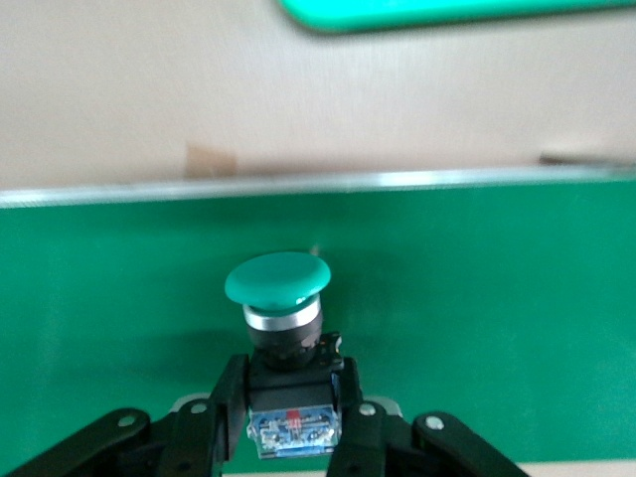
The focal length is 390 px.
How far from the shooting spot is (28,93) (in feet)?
0.691

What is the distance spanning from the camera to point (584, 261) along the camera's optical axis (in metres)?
0.165

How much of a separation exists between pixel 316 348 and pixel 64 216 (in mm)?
119

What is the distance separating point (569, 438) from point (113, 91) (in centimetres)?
30.2

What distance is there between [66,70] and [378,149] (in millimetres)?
176

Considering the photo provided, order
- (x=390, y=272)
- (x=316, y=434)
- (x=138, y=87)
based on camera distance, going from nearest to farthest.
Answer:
(x=316, y=434) < (x=390, y=272) < (x=138, y=87)

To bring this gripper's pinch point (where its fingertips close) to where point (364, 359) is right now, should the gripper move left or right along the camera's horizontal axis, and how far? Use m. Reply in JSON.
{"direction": "right", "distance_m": 0.031}

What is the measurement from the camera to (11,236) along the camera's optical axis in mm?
162

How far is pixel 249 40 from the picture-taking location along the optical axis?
0.202m

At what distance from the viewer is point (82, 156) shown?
0.724ft

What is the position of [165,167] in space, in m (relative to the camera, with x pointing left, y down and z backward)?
(0.090, -0.042, -0.223)

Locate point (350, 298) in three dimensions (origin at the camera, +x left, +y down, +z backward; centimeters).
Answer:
(-1.3, 2.6, -17.0)

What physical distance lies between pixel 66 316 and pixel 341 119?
0.168 metres

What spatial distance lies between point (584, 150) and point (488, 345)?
0.429 feet

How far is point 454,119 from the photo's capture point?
0.700 feet

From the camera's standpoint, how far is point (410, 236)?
16.2 centimetres

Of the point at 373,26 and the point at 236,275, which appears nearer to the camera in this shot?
the point at 236,275

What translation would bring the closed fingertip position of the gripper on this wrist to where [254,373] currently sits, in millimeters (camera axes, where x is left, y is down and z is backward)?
(14, -9, 19)

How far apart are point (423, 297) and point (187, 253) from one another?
0.344 ft

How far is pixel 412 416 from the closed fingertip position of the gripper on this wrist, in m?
0.068

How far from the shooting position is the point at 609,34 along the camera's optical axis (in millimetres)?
200

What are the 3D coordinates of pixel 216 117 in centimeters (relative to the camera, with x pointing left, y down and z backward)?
(5.8, -6.8, -21.4)

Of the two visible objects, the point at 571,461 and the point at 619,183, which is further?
the point at 571,461

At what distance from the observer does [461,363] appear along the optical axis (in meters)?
0.180

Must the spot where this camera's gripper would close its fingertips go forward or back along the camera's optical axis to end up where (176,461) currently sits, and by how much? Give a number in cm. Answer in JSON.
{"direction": "back", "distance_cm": 7.5}

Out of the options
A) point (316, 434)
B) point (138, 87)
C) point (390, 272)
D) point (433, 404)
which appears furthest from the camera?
point (138, 87)

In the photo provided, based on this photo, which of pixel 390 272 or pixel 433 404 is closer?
pixel 390 272
